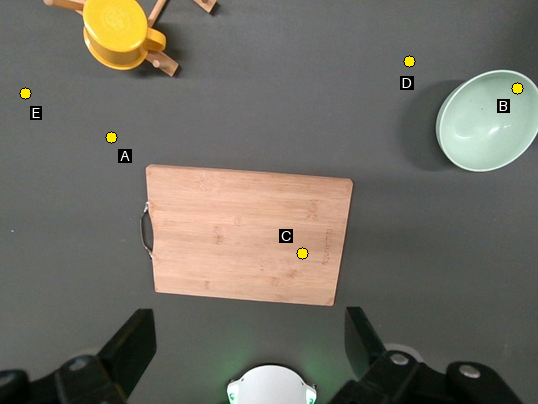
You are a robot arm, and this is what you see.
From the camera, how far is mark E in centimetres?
49.7 cm from the camera.

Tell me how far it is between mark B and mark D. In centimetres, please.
About 14.7 cm, straight-line.

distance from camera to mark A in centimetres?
That's 51.6 cm.

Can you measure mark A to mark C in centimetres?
Roughly 36.4 cm in a straight line.

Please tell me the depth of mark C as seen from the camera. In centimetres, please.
Estimated at 56.1 cm.

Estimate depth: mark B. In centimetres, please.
Mark B sits about 44.2 cm away.

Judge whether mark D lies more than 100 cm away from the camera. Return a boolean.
false

